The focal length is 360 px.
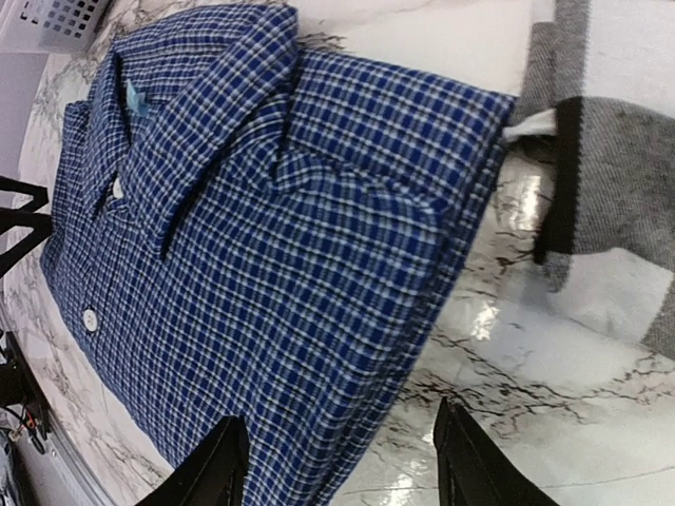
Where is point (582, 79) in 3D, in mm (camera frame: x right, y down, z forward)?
(58, -39, 62)

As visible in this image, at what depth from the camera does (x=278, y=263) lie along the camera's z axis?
0.391 feet

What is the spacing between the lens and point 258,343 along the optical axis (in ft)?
0.392

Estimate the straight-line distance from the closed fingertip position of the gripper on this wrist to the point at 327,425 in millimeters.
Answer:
10

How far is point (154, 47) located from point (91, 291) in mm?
139

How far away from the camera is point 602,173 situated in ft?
0.203

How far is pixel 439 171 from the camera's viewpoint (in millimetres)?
103

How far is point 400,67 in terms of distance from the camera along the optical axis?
0.114 metres

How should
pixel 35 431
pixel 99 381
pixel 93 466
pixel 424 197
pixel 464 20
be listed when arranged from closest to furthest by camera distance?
pixel 424 197 → pixel 464 20 → pixel 99 381 → pixel 93 466 → pixel 35 431

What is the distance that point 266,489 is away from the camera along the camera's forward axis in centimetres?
11.4

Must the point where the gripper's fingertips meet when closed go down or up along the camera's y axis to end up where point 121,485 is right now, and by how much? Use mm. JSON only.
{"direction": "down", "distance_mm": 153}

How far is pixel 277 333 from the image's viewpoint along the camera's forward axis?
116mm

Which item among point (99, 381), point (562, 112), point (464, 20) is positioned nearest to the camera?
point (562, 112)

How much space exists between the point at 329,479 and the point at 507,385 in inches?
3.05

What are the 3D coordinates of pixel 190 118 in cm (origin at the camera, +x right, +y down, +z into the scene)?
(-5.4, -5.2, 13.0)

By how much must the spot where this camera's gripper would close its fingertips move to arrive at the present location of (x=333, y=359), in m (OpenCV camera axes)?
(0.000, -0.019, 0.011)

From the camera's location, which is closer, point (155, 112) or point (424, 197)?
point (424, 197)

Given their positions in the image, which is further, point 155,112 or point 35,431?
point 35,431

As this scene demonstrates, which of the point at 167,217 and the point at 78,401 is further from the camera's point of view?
the point at 78,401

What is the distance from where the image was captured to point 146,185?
0.141 metres

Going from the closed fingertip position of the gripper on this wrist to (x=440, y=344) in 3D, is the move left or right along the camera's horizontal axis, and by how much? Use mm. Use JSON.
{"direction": "right", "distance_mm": 38}

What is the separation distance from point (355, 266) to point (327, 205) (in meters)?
0.021

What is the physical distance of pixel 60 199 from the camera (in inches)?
9.51

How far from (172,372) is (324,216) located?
9.3cm

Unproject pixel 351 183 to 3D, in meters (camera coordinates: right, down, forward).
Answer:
(0.007, -0.020, 0.108)

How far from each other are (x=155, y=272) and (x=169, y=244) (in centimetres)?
1.5

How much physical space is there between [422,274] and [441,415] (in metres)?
0.040
